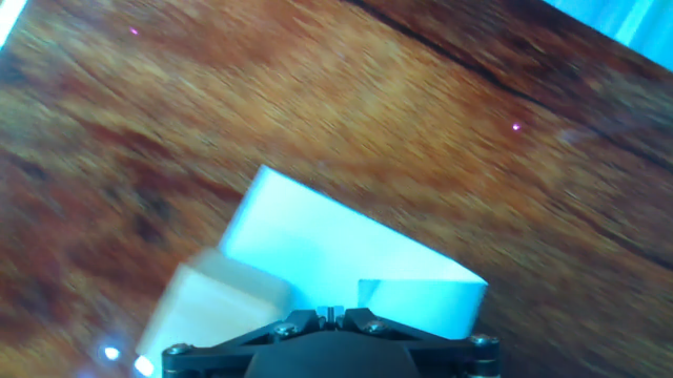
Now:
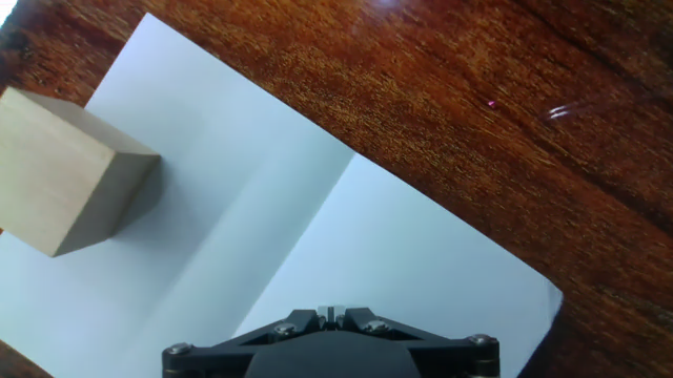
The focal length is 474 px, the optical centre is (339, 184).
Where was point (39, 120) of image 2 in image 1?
[219, 295]
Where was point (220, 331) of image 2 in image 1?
out of view
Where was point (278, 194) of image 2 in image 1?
[393, 305]
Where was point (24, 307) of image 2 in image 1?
out of view
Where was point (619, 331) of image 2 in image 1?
out of view
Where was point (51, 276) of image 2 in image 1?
out of view
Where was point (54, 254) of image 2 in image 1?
out of view
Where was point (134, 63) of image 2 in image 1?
[260, 211]
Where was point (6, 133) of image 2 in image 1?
[193, 309]
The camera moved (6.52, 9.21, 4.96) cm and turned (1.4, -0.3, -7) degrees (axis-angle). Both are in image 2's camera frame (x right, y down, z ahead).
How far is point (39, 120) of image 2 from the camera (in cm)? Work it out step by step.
In image 1: (219, 295)
Lens distortion: small
Without the rotation = (219, 295) rotated by (-1.4, 0.3, 7) degrees = (208, 292)
Shift in y = 292 - 120 = 172 px
Pixels from centre = 292 - 184 = 108 px
Depth = (focal length * move down - pixels from centre * move ahead) / shift = (474 * 9.21 - 108 * 4.96) / 172 = (4365.54 - 535.68) / 172 = 3829.86 / 172 = 22.3 cm
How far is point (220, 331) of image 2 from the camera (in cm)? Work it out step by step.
In image 1: out of view, so can't triangulate
Depth ≈ 28.5 cm
